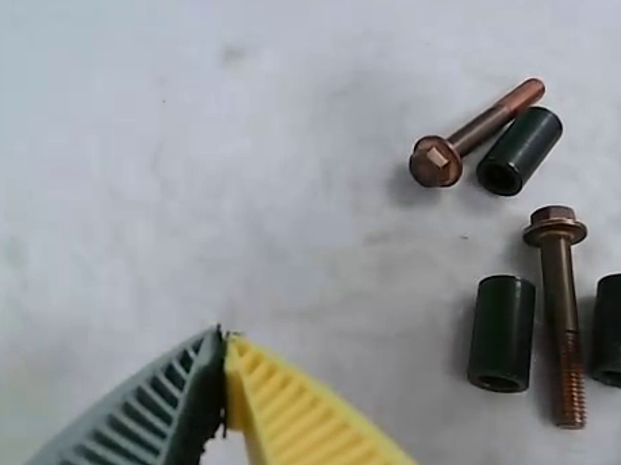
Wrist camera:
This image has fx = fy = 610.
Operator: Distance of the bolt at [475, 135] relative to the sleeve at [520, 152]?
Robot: Approx. 18 millimetres.
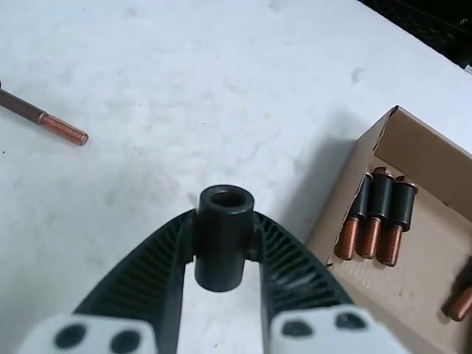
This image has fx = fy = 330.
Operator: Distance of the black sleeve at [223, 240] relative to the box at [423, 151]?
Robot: Approx. 207 millimetres.
